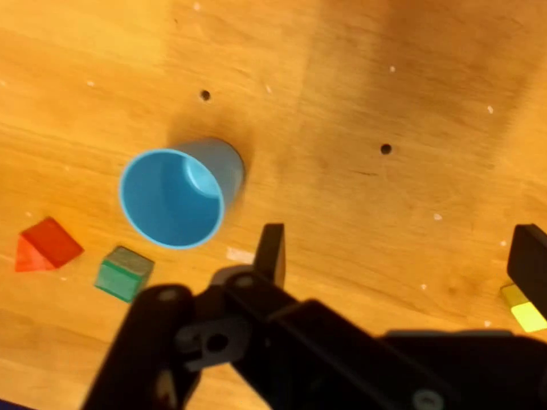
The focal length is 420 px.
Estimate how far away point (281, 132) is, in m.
0.37
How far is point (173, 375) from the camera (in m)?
0.09
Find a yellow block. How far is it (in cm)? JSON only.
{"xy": [533, 325], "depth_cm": 38.1}
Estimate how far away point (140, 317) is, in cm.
9.7
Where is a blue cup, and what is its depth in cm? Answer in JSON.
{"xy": [183, 178], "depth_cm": 37.5}
